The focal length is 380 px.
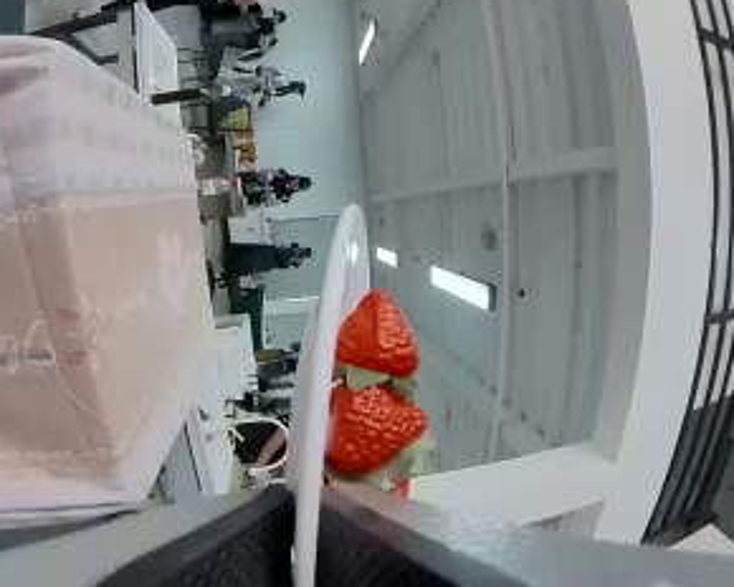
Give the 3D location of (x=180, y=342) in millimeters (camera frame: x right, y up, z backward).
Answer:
(-381, -103, -721)

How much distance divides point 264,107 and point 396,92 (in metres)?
1.782

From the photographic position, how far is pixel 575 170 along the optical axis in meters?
1.926

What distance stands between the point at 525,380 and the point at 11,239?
3242 millimetres

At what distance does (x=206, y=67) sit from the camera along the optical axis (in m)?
3.858

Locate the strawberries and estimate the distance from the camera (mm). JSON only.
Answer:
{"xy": [375, 380], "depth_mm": 133}

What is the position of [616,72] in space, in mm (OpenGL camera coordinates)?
(1128, 962, -1452)

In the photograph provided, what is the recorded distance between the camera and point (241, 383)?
194.0cm

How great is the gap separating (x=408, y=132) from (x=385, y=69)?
0.960 meters

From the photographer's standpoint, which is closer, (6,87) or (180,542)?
(180,542)

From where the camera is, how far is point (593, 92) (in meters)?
1.919

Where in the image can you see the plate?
[327,370]

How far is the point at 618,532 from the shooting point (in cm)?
184.8

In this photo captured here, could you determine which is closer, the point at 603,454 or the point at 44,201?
the point at 44,201

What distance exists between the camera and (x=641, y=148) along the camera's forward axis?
1438mm

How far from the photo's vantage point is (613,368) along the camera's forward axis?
1751 millimetres

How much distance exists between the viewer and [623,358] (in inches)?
66.37

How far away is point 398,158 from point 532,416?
3642mm
